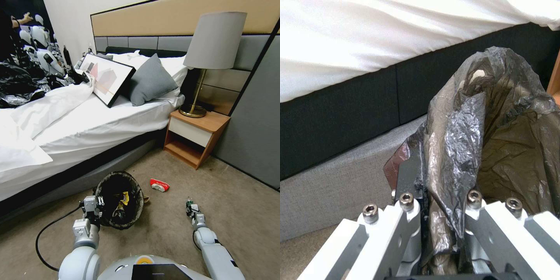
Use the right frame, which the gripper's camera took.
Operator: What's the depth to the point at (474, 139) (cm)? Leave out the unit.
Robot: 12.2
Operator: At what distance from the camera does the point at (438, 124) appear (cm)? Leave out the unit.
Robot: 13.2
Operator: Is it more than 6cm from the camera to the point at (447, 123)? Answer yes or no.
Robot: Yes
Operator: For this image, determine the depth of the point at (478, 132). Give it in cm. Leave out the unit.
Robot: 12.4
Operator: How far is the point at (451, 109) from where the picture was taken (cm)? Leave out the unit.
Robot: 13.7
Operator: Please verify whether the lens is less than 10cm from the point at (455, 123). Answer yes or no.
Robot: No
